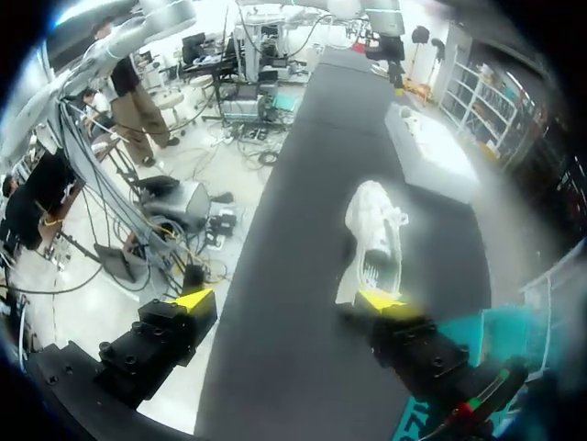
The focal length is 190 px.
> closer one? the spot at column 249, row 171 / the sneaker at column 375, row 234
sneaker at column 375, row 234
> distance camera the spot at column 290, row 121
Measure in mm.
1829
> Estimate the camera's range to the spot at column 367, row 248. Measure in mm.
286
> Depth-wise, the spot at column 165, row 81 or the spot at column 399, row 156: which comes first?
spot at column 399, row 156
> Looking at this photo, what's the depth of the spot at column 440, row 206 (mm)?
444
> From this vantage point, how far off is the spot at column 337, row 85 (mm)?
877
